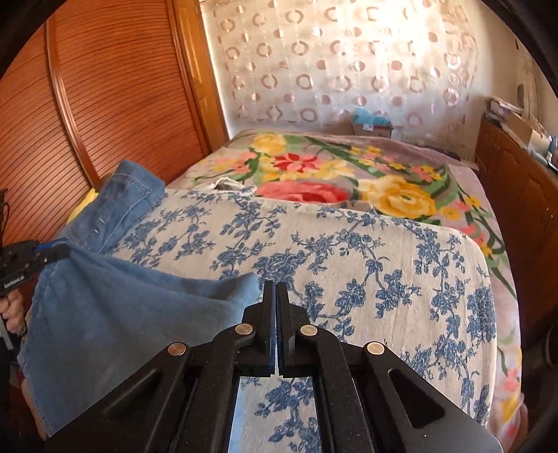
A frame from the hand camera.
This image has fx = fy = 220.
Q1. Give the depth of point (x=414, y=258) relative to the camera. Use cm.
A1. 19.1 cm.

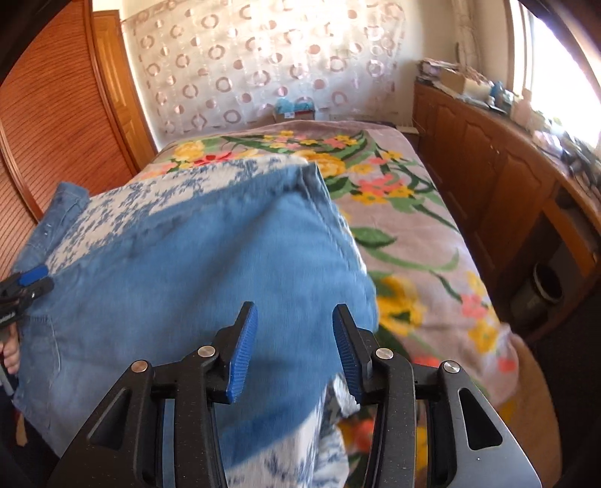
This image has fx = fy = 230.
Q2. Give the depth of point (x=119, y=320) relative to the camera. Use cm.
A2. 15.0 cm.

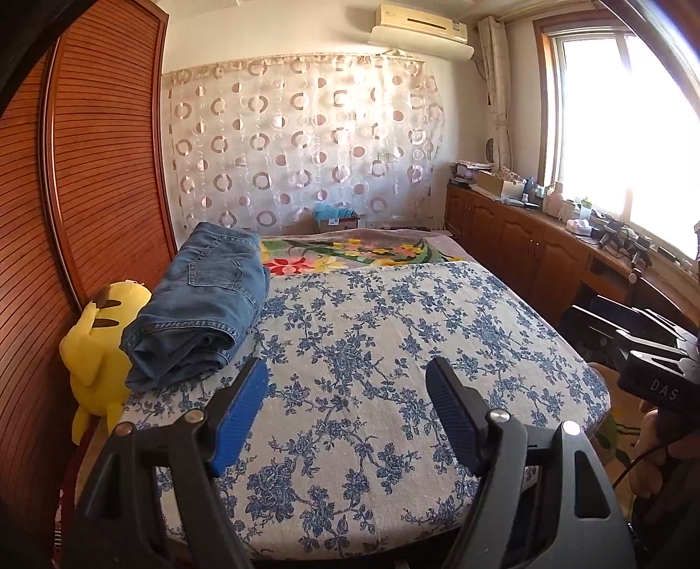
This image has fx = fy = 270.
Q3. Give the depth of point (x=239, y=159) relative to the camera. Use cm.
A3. 180.1 cm.

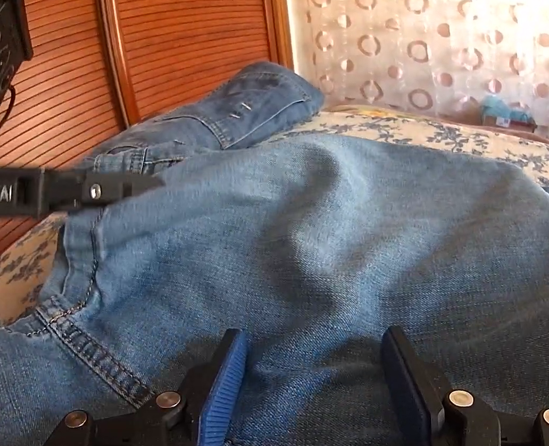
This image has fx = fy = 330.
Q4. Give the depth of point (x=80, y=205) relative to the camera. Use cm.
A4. 13.1 cm.

